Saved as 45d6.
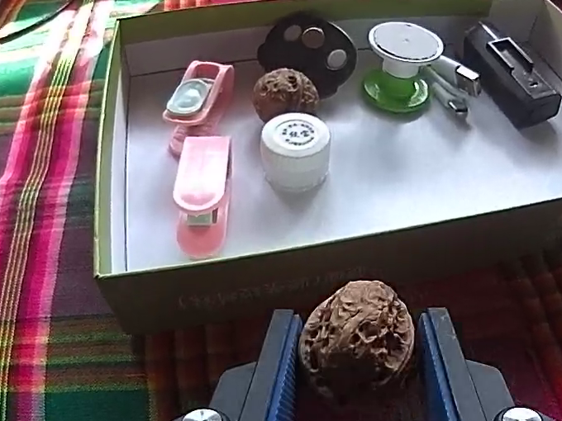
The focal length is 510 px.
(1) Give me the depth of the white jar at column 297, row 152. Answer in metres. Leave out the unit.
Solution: 0.186
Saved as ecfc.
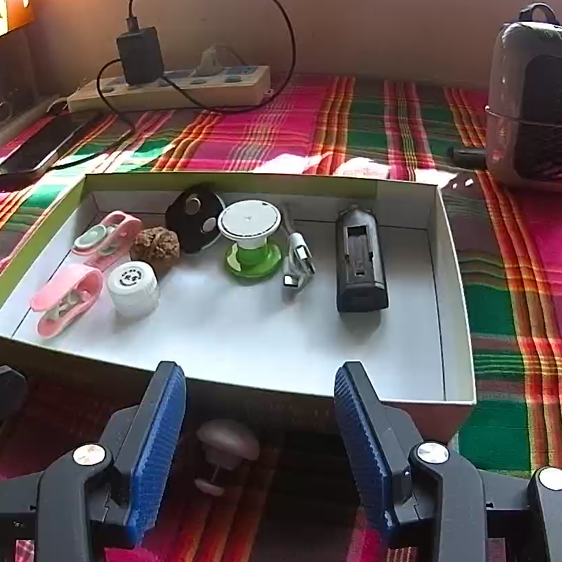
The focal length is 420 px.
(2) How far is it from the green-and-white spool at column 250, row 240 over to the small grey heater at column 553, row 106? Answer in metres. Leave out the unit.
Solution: 0.233
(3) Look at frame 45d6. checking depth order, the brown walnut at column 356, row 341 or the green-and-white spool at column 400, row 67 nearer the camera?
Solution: brown walnut
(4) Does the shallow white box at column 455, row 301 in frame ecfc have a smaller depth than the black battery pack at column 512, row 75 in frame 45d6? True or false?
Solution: True
